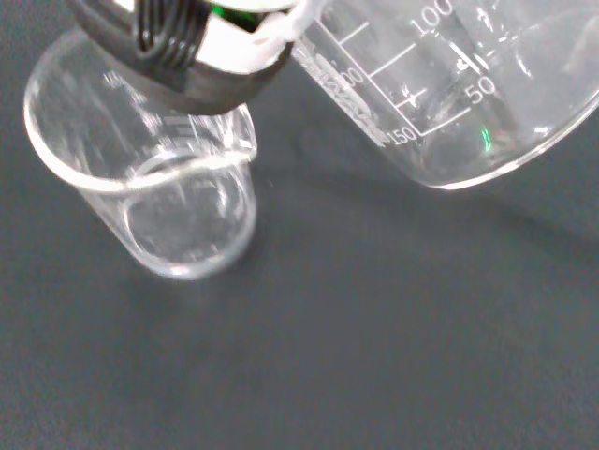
Could you estimate how far pixel column 285, row 367 is from the camera, in inches? No need to be exact. Digits only.

10

Compute the depth of pixel column 362, row 374 in camera coordinates. Answer in inches. No need to be exact. Digits only.

10

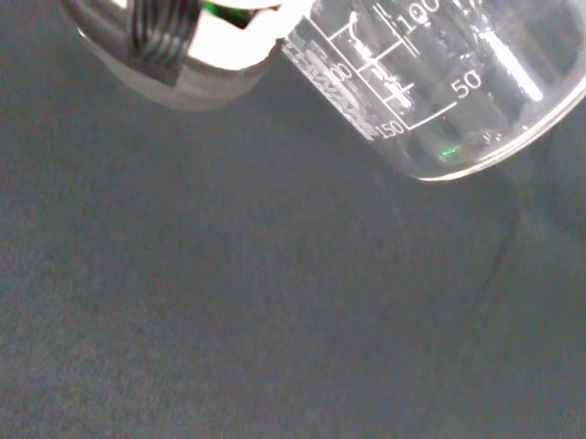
Could you estimate how far pixel column 470, row 267 is from the camera, in inches? No need to be exact. Digits only.

14

Compute the depth of pixel column 70, row 136 in camera coordinates. Answer in inches. No need to be exact. Digits only.

9

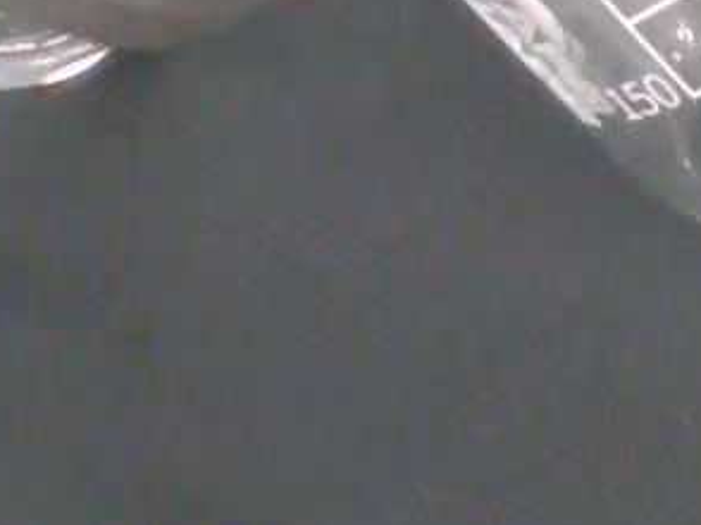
Could you estimate how far pixel column 342, row 242 is from the camera, in inches? No need to be exact. Digits only.

11

Compute the depth of pixel column 647, row 206 in camera coordinates. Answer in inches. No need to be exact. Digits only.

12

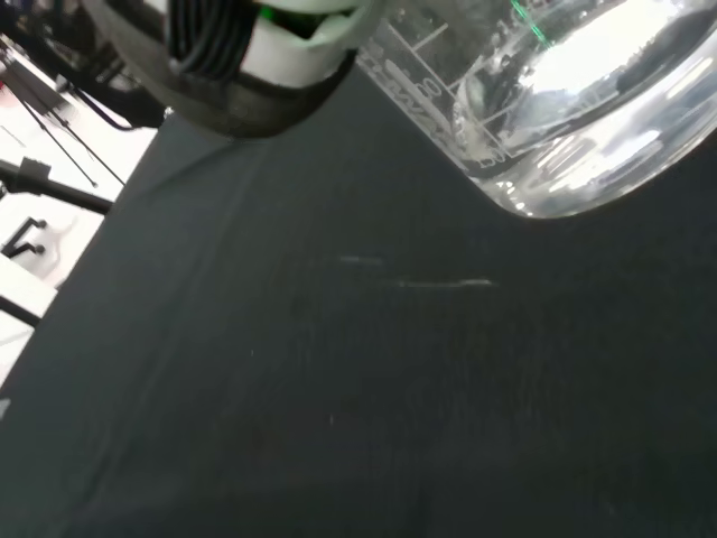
Could you estimate how far pixel column 555, row 219 is from the camera, in inches? No need to be exact. Digits only.

12

Compute the depth of pixel column 585, row 341 in camera coordinates. Answer in inches. No need to be exact. Digits only.

10

